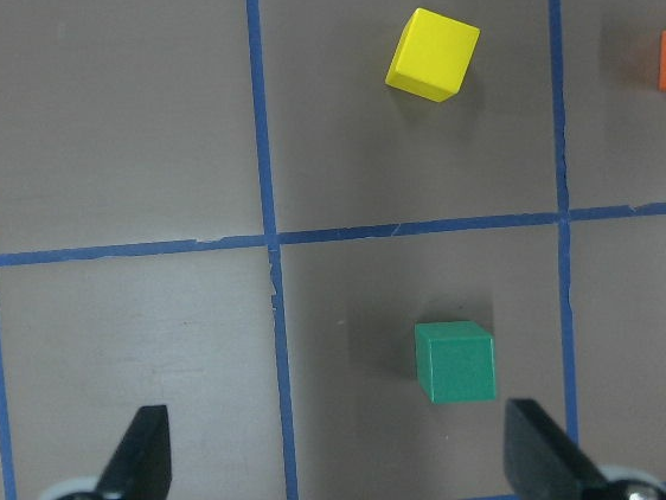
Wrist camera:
The green cube at <454, 351> lies ahead of the gripper tips, along the gripper axis, by 24.5 centimeters.
Straight-line range from the fingertips to the yellow cube at <435, 49>: 30.9 centimeters.
With respect to the gripper tips, the lateral displacement of the green cube at <454, 351> is 11.1 centimeters to the right.
